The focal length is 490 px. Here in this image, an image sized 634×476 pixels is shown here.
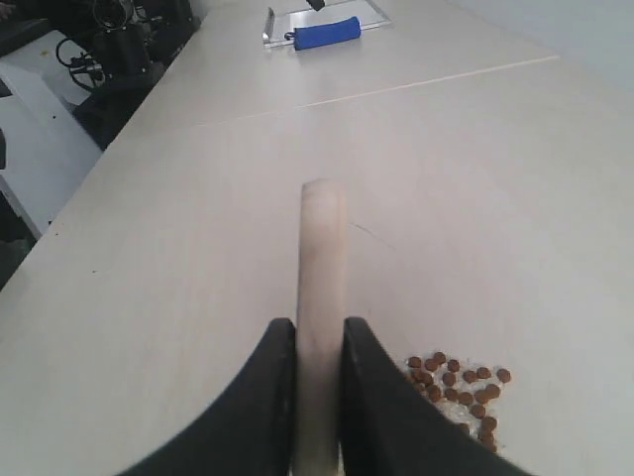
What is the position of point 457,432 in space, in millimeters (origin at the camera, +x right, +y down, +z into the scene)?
(21, 31, 73)

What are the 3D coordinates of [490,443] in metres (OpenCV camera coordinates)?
(0.093, 0.119, 0.261)

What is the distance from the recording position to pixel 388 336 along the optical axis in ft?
1.11

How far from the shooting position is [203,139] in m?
0.72

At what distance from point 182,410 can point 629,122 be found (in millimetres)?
537

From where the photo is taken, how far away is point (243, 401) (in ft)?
0.26

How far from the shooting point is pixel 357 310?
365mm

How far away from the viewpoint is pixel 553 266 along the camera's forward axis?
37.0 cm

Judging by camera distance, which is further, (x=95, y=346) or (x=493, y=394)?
(x=95, y=346)

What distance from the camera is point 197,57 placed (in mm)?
1208

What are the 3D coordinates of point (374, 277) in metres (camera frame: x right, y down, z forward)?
(0.048, 0.047, 0.394)

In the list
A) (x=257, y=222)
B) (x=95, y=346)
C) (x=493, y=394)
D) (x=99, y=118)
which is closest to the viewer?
(x=493, y=394)

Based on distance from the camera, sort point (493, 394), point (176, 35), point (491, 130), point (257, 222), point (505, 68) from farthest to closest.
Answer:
point (176, 35) > point (505, 68) > point (491, 130) > point (257, 222) > point (493, 394)

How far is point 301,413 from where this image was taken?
10.0cm

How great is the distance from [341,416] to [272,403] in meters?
0.03

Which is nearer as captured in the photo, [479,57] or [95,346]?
[95,346]

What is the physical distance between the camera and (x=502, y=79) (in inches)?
28.22

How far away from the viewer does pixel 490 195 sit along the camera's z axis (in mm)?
464

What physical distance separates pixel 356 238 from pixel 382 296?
0.08 metres

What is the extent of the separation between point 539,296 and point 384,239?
13.5 cm

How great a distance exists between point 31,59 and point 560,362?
1389mm

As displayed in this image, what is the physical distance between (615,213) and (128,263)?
43.8cm

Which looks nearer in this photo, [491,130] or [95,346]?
[95,346]
